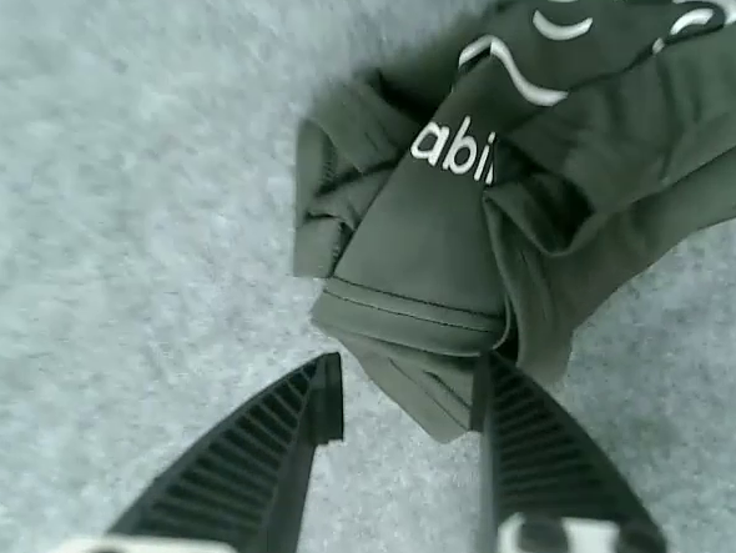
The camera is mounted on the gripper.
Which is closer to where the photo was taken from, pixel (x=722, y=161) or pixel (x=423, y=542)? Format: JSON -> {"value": "pixel (x=722, y=161)"}
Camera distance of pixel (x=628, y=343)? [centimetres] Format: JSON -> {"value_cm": 23.0}
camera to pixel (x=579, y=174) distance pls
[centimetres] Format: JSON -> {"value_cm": 19.7}
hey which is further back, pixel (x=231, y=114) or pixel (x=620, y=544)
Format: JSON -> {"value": "pixel (x=231, y=114)"}
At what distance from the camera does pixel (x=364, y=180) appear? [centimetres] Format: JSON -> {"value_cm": 21.6}
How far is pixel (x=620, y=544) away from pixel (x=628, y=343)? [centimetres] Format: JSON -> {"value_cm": 17.3}
